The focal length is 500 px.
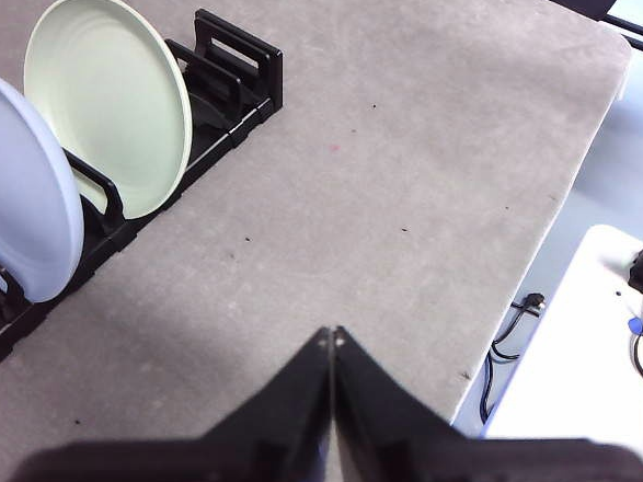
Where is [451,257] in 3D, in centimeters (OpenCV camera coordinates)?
(13.5, 1.8, 51.1)

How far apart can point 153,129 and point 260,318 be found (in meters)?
0.201

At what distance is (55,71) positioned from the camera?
0.482 meters

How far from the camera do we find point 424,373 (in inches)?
17.53

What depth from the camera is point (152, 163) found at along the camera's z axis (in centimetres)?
47.7

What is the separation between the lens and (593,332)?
0.477m

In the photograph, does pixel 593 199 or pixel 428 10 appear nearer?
pixel 428 10

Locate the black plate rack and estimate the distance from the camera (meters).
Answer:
(241, 61), 0.586 meters

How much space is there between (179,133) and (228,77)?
10.6 centimetres

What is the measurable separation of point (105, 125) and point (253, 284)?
0.211m

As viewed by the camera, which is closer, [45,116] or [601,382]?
[601,382]

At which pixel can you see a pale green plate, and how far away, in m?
[111,94], 0.476 m

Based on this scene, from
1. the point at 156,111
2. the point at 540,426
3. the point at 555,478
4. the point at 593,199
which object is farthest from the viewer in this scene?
the point at 593,199

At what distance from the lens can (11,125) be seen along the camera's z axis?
38.4 centimetres

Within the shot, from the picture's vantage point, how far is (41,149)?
1.236ft

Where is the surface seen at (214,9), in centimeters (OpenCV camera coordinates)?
(-14.9, -32.2, 69.7)

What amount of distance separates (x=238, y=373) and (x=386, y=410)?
1.189 feet

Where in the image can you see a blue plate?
(18, 192)

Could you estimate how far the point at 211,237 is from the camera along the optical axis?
50.3 cm

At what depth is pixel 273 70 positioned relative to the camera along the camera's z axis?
1.822 ft
